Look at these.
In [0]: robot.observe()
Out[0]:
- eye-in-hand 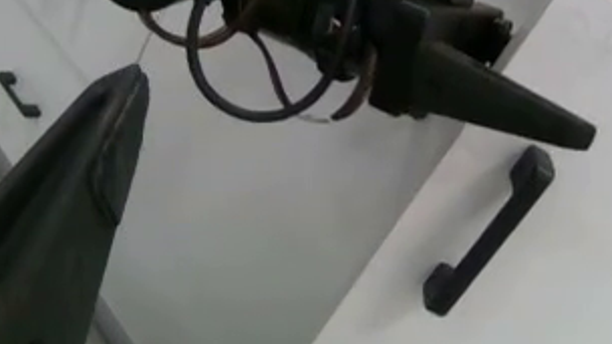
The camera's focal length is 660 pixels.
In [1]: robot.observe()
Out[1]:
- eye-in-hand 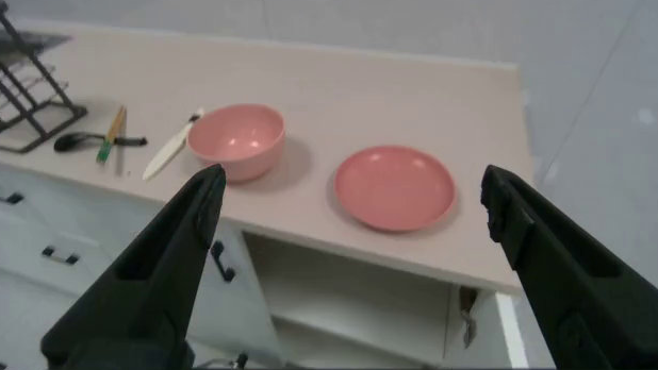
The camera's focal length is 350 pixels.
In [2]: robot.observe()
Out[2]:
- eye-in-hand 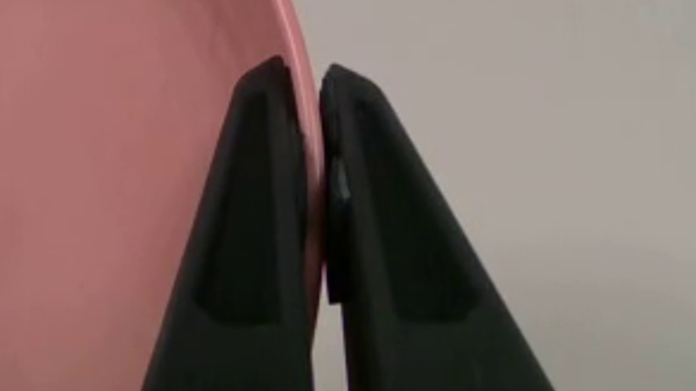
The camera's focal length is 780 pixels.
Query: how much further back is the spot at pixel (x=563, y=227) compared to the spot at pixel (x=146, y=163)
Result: The depth of the spot at pixel (x=563, y=227) exceeds that of the spot at pixel (x=146, y=163) by 23.6 centimetres.
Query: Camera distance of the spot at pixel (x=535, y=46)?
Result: Relative to the camera, the spot at pixel (x=535, y=46) sits at a depth of 45.8 centimetres.
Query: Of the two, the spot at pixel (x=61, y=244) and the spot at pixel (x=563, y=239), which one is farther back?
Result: Comparing the spot at pixel (x=563, y=239) and the spot at pixel (x=61, y=244), the more distant object is the spot at pixel (x=563, y=239).
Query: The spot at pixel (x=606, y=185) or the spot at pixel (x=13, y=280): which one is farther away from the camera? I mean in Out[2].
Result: From the camera's viewpoint, the farther of the spot at pixel (x=606, y=185) and the spot at pixel (x=13, y=280) is the spot at pixel (x=606, y=185).
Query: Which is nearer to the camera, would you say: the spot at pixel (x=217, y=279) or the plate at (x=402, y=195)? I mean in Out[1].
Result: Of the two, the spot at pixel (x=217, y=279) and the plate at (x=402, y=195), the one nearest the camera is the plate at (x=402, y=195).
